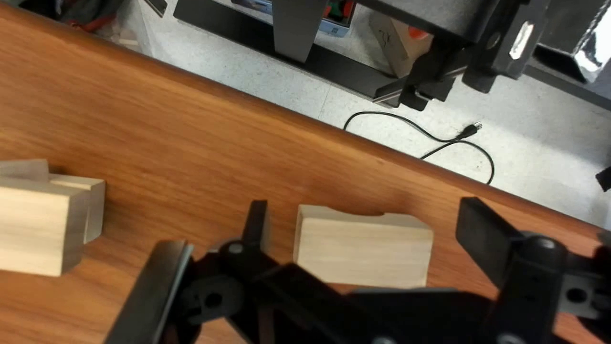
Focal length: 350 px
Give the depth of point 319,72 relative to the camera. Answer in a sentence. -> It's 34.1 inches away.
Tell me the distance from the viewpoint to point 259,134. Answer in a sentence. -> The depth is 7.0 inches.
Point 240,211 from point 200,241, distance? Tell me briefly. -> Straight line: 1.0 inches.
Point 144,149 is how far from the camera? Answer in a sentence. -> I'd estimate 6.9 inches.
